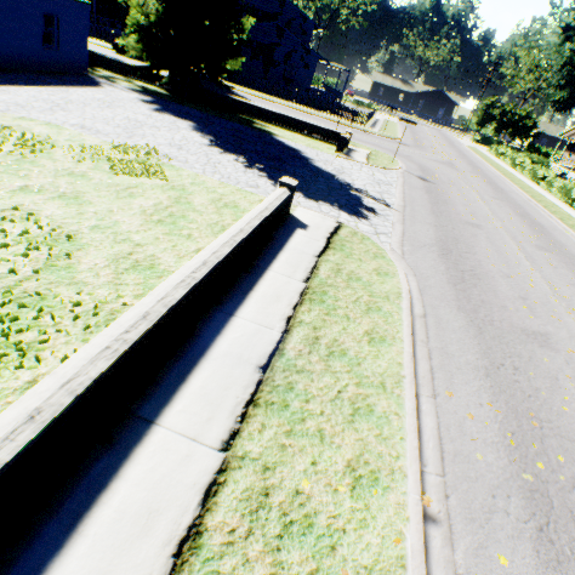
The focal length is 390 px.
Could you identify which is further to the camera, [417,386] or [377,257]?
[377,257]

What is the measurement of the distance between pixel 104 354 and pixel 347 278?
538 cm

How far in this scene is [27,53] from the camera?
17746 mm

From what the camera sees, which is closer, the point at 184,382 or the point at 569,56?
the point at 184,382

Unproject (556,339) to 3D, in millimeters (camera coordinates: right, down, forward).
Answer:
(5978, 1116, 8596)

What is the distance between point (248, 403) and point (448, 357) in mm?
3960

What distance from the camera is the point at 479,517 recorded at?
4419mm

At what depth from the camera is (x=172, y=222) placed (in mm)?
8516

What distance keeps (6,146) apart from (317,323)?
9.18 m

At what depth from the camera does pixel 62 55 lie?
19531 mm

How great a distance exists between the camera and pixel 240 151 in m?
15.6

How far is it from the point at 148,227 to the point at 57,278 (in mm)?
2455

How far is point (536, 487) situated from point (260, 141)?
16.9 meters

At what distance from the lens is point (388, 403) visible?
5379mm

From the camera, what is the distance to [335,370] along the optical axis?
18.6ft

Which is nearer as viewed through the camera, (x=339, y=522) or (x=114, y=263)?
(x=339, y=522)

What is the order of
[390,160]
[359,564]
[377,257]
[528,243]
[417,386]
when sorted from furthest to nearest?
[390,160] > [528,243] > [377,257] > [417,386] > [359,564]

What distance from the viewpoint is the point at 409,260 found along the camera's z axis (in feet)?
33.6

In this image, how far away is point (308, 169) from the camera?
16014 millimetres

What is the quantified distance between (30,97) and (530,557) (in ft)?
60.3

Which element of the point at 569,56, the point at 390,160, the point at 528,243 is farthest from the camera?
the point at 569,56

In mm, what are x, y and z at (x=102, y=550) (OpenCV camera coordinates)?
(-1442, 2038, 3198)

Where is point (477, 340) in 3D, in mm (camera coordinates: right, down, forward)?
(3756, 1015, 7670)
